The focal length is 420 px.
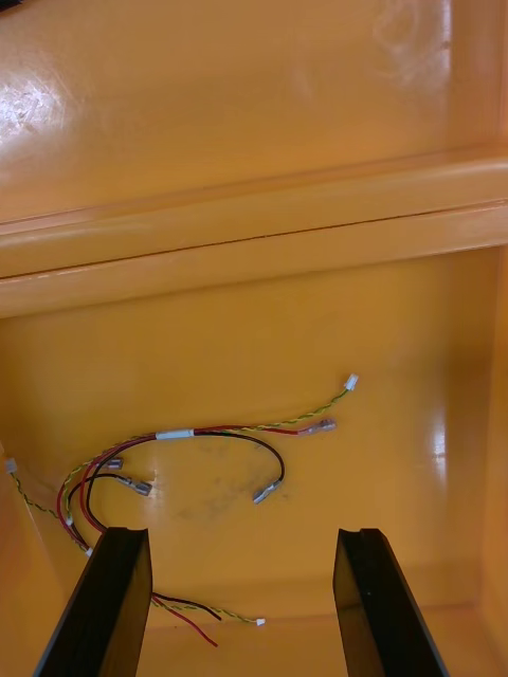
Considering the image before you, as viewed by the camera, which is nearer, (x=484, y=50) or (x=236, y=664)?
(x=484, y=50)

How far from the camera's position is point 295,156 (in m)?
0.197

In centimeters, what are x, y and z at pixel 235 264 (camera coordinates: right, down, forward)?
(-0.3, -2.7, 15.2)

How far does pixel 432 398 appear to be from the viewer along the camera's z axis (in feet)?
0.790

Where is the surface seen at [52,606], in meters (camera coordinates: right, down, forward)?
(-0.135, 0.188, 0.289)

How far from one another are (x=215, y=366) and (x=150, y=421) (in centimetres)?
5.3

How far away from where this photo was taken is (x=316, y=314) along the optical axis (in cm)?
22.4

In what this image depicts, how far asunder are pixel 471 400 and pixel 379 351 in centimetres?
6.5

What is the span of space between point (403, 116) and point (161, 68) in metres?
0.112

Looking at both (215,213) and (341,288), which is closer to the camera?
(215,213)

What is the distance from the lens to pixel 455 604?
0.296 meters

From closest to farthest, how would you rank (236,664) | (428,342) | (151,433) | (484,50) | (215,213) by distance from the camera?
(215,213) → (484,50) → (428,342) → (151,433) → (236,664)

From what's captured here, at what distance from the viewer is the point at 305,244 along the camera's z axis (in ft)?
0.488

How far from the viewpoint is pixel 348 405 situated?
24.3 cm

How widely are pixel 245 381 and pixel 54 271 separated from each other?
0.396 feet

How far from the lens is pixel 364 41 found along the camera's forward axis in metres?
0.181

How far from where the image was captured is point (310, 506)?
0.269m

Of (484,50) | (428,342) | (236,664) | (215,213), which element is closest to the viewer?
(215,213)

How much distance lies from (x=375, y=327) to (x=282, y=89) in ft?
0.413

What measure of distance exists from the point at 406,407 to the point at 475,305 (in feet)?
0.225

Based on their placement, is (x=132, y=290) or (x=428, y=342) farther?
(x=428, y=342)

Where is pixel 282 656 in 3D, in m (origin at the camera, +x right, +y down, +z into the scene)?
(0.026, 0.221, 0.287)

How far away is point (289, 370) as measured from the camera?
236 millimetres
